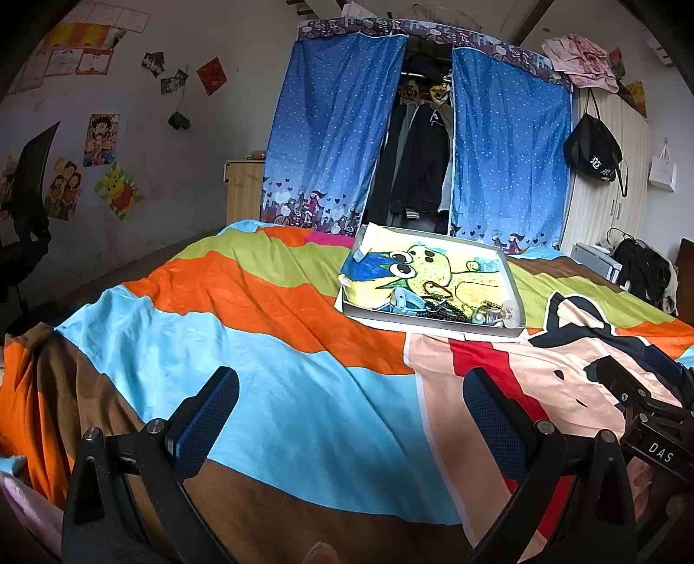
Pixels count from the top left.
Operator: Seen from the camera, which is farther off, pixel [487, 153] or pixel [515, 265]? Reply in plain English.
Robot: Pixel [487, 153].
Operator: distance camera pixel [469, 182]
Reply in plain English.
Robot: It's about 1.092 m away.
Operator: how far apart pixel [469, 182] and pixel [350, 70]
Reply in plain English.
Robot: Best guess: 0.822 m.
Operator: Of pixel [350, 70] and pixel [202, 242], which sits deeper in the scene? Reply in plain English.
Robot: Pixel [350, 70] is further.
